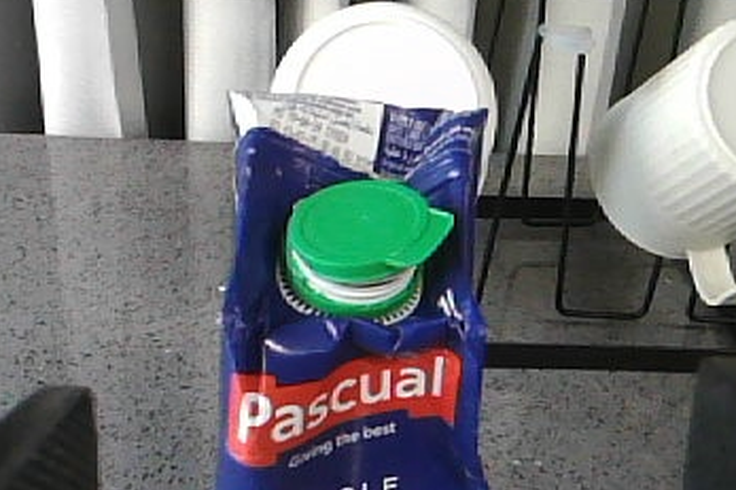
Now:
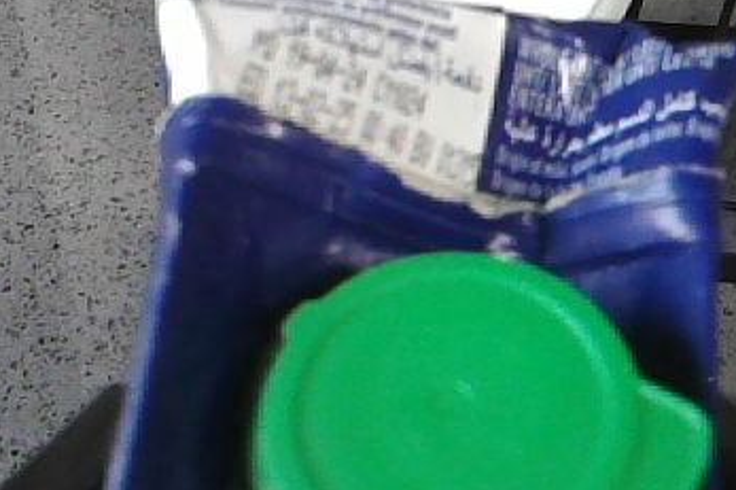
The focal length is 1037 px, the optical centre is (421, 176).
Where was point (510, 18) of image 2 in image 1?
[385, 105]
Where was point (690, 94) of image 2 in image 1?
[459, 125]
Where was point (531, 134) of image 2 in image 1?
[397, 154]
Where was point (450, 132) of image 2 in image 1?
[360, 150]
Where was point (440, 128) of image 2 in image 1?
[355, 148]
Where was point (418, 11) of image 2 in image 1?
[344, 102]
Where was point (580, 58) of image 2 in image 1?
[418, 122]
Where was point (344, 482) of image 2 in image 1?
[318, 246]
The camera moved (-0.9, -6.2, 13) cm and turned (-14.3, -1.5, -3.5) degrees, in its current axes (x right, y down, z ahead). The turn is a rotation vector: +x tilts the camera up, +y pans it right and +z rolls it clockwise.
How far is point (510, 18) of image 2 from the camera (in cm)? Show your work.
Match in image 1: (385, 105)
Lens distortion: small
Without the rotation = (385, 105) rotated by (14.3, 1.5, 3.5) degrees = (424, -166)
Disparity in y = -166 - 18 = -184 px
Pixels from centre = -166 - 176 = -342 px
Depth = (focal length * move down - pixels from centre * move ahead) / disparity = (1037 * (-6.2) - (-342) * 13) / (-184) = (-6429.4 - (-4446)) / (-184) = -1983.4 / (-184) = 10.8 cm
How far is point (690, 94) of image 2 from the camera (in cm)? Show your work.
Match in image 1: (459, 125)
Lens distortion: small
Without the rotation = (459, 125) rotated by (14.3, 1.5, 3.5) degrees = (500, -140)
Disparity in y = -140 - 94 = -234 px
Pixels from centre = -140 - 176 = -316 px
Depth = (focal length * move down - pixels from centre * move ahead) / disparity = (1037 * (-6.2) - (-316) * 13) / (-234) = (-6429.4 - (-4108)) / (-234) = -2321.4 / (-234) = 9.9 cm
